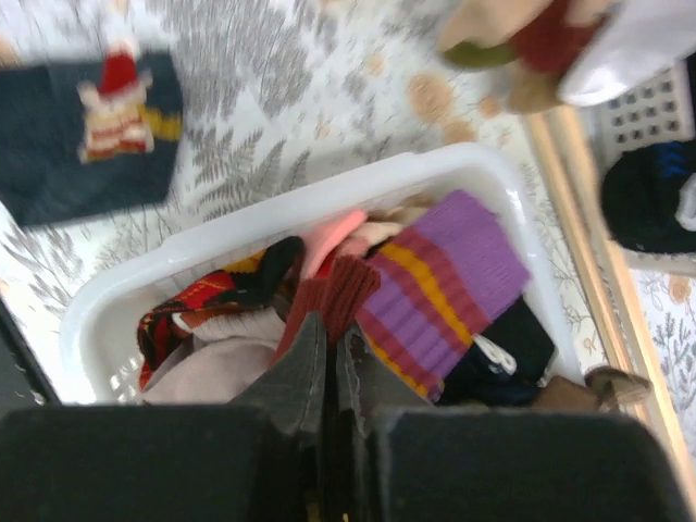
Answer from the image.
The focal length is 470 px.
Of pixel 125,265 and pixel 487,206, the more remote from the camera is pixel 487,206.
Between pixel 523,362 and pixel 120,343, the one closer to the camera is pixel 120,343.
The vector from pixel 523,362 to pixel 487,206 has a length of 0.097 m.
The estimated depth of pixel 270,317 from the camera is 0.233 m.
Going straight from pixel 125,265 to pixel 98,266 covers 0.108 m.
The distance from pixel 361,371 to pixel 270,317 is 0.144 m.
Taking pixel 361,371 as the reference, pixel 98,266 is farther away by 0.210 m.
